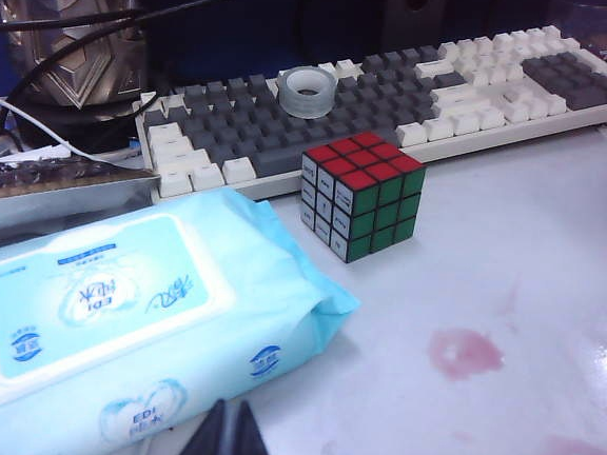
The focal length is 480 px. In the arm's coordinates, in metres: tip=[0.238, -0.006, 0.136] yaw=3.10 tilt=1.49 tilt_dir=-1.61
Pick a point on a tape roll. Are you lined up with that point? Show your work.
Tape roll: pixel (307, 93)
Spot straight below the gripper: below the image
Offset right in the image ≈ 0.026 m
Offset up in the image ≈ 0.342 m
Image right, in the arm's axes = (cos(yaw), sin(yaw)) = (cos(3.10), sin(3.10)) = (-0.999, 0.042)
Image up, in the arm's axes = (-sin(yaw), cos(yaw)) = (-0.042, -0.999)
Move = offset right × image right + offset up × image up = 0.026 × (-0.999, 0.042) + 0.342 × (-0.042, -0.999) = (-0.040, -0.341) m
Target = tip + move = (0.238, -0.006) + (-0.040, -0.341) = (0.198, -0.347) m
Distance to move = √((-0.040)² + (-0.341)²) = 0.343 m
Lined up (within 0.02 m)? 0.343 ≥ 0.02, so no
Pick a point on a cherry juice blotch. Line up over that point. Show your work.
Cherry juice blotch: pixel (466, 352)
Spot straight below the gripper: below the image
Offset right in the image ≈ 0.099 m
Offset up in the image ≈ 0.114 m
Image right, in the arm's axes = (cos(yaw), sin(yaw)) = (cos(3.10), sin(3.10)) = (-0.999, 0.042)
Image up, in the arm's axes = (-sin(yaw), cos(yaw)) = (-0.042, -0.999)
Move = offset right × image right + offset up × image up = 0.099 × (-0.999, 0.042) + 0.114 × (-0.042, -0.999) = (-0.104, -0.110) m
Target = tip + move = (0.238, -0.006) + (-0.104, -0.110) = (0.134, -0.116) m
Distance to move = √((-0.104)² + (-0.110)²) = 0.151 m
Lined up to begin with (within 0.02 m)? 0.151 ≥ 0.02, so no
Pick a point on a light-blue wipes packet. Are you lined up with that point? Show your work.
Light-blue wipes packet: pixel (112, 318)
Spot straight below the gripper: below the image
Offset right in the image ≈ -0.068 m
Offset up in the image ≈ 0.088 m
Image right, in the arm's axes = (cos(yaw), sin(yaw)) = (cos(3.10), sin(3.10)) = (-0.999, 0.042)
Image up, in the arm's axes = (-sin(yaw), cos(yaw)) = (-0.042, -0.999)
Move = offset right × image right + offset up × image up = -0.068 × (-0.999, 0.042) + 0.088 × (-0.042, -0.999) = (0.064, -0.091) m
Target = tip + move = (0.238, -0.006) + (0.064, -0.091) = (0.302, -0.097) m
Distance to move = √(0.064² + (-0.091)²) = 0.111 m
Lined up (within 0.02 m)? 0.111 ≥ 0.02, so no
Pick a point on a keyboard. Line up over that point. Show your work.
Keyboard: pixel (386, 107)
Spot straight below the gripper: below the image
Offset right in the image ≈ 0.091 m
Offset up in the image ≈ 0.323 m
Image right, in the arm's axes = (cos(yaw), sin(yaw)) = (cos(3.10), sin(3.10)) = (-0.999, 0.042)
Image up, in the arm's axes = (-sin(yaw), cos(yaw)) = (-0.042, -0.999)
Move = offset right × image right + offset up × image up = 0.091 × (-0.999, 0.042) + 0.323 × (-0.042, -0.999) = (-0.104, -0.319) m
Target = tip + move = (0.238, -0.006) + (-0.104, -0.319) = (0.134, -0.325) m
Distance to move = √((-0.104)² + (-0.319)²) = 0.336 m
Lined up to begin with (within 0.02 m)? 0.336 ≥ 0.02, so no
